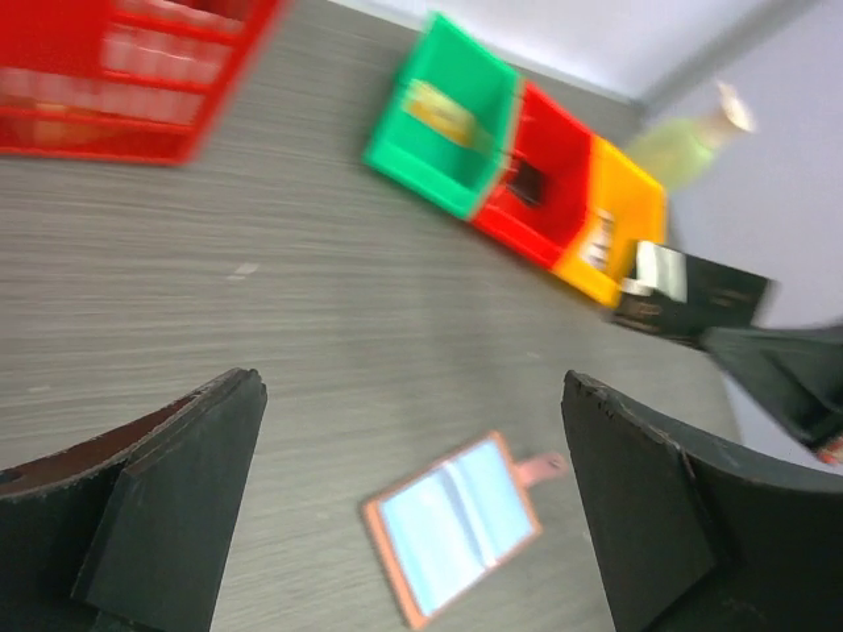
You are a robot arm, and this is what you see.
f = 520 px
Approach-axis distance from fingertips to the red bin at (109, 79), please. Give it in millimeters. Answer in JSON.
=> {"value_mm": 219}
lateral delta fingertips to the red bin at (109, 79)
Give it in millimeters. Answer in JSON. Use signs: + is right.
=> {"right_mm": -178}
